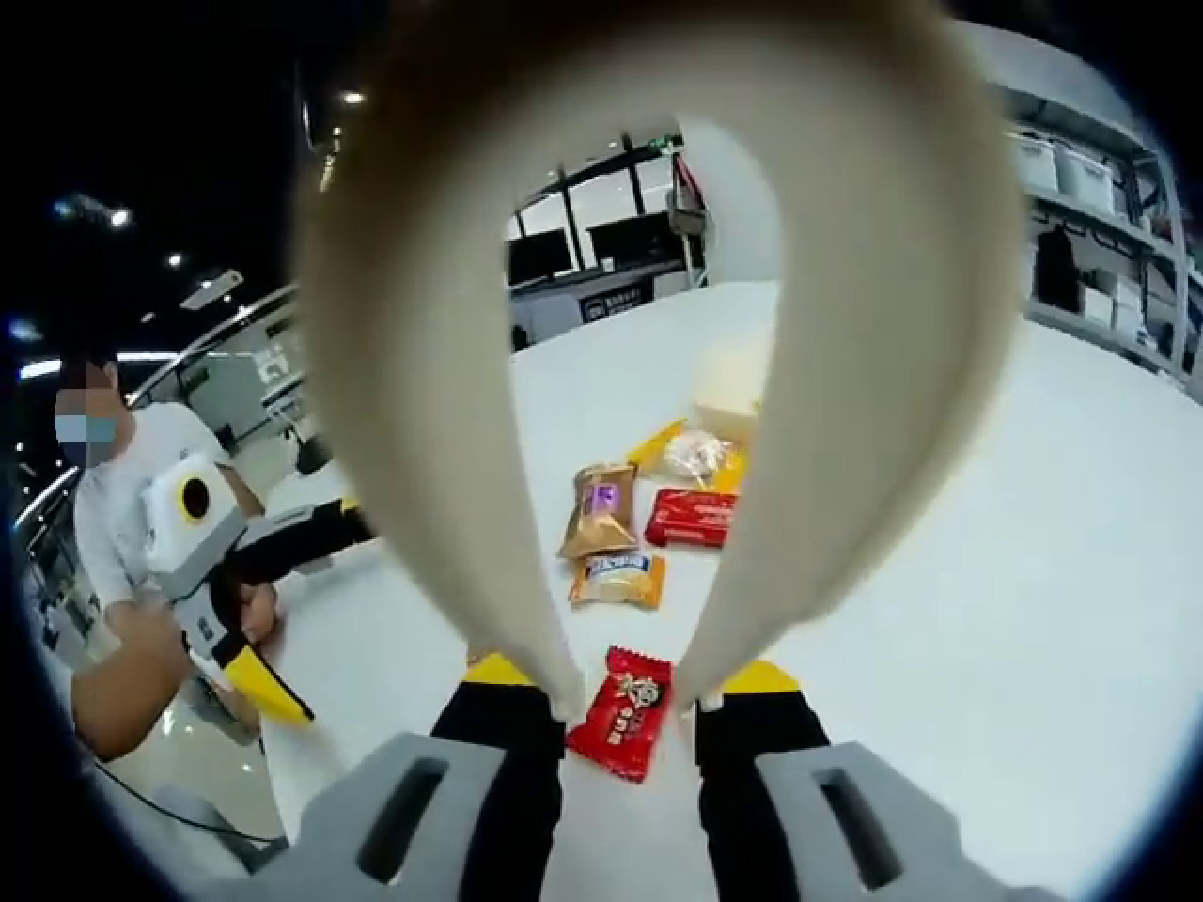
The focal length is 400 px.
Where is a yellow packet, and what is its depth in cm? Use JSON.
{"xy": [608, 577], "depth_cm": 17.3}
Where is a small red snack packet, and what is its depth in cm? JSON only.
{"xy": [615, 737], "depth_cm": 10.9}
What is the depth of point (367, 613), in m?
0.181
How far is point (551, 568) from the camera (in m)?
0.195
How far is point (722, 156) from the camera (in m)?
1.838
